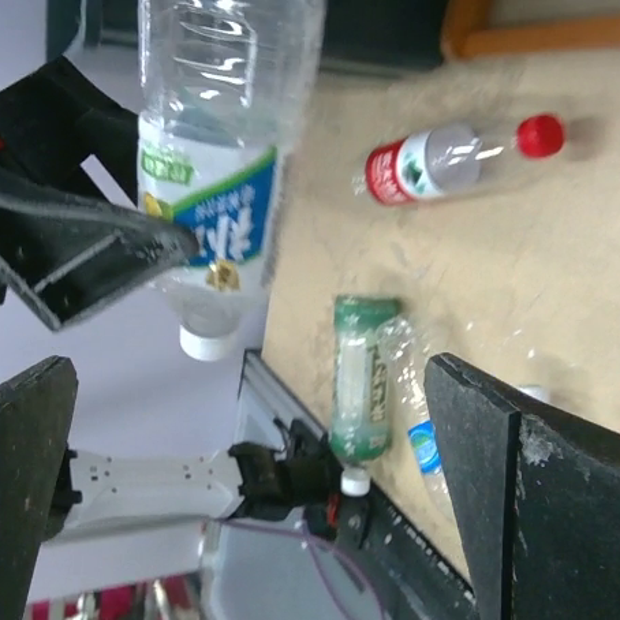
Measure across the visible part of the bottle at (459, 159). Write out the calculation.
Actual size: about 6.0 cm
Edge pixels: (453, 123), (466, 193)
Size in pixels = sqrt((466 - 453)^2 + (193 - 123)^2) = 71 px
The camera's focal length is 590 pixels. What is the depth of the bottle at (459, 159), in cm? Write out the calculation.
Distance from the camera = focal length * actual size / size in pixels = 590 * 6.0 / 71 = 49.9 cm
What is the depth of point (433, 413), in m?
0.144
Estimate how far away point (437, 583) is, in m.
0.581
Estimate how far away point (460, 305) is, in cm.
55.5
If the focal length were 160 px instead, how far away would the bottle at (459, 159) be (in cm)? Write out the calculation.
Distance from the camera = focal length * actual size / size in pixels = 160 * 6.0 / 71 = 13.5 cm
